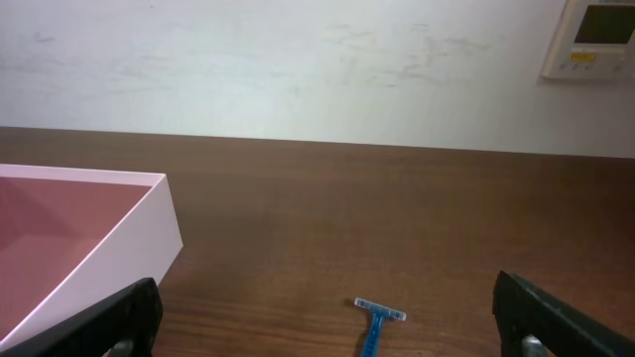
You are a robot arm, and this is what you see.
[request] Estimate the distance between the camera and the spot at (96,60). Roughly is fine.
[reply] About 0.60 m.
[request] Find the depth of the spot at (566,152). Roughly is fine.
[reply] 0.62 m, roughly.
[request] Need depth of the spot at (272,81) from the camera. Roughly is fine.
[reply] Roughly 0.60 m.
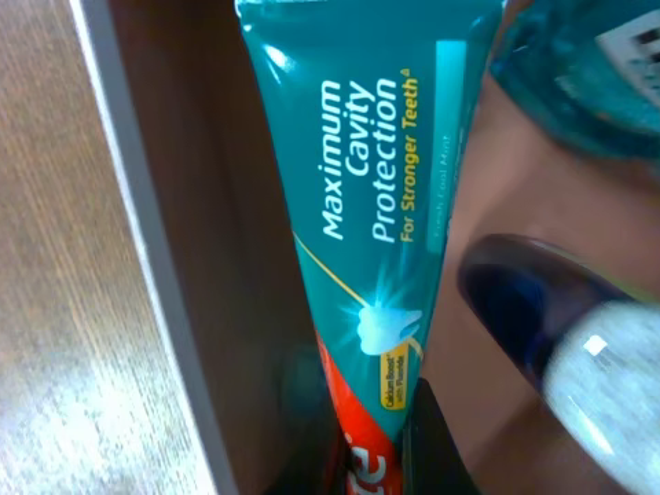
[request] Estimate the distance between the camera and the spot at (55,226). Roughly is fine.
[reply] About 0.20 m.
[request] Find the depth of the spot at (337,156). Roughly is fine.
[reply] 0.06 m, roughly.
[request] Need depth of the spot at (538,184) from the camera. Roughly is fine.
[reply] Roughly 0.19 m.
